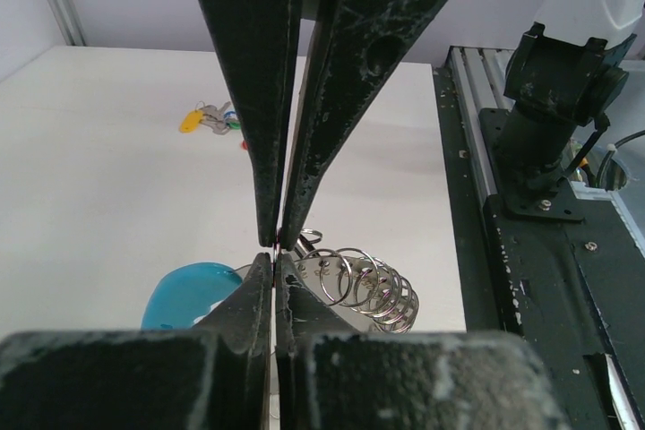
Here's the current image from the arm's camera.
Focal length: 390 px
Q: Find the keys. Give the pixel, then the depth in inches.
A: (207,117), 21.2 in
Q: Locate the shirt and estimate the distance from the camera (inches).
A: No shirt visible
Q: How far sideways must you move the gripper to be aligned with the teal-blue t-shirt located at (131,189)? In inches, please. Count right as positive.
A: Teal-blue t-shirt not found
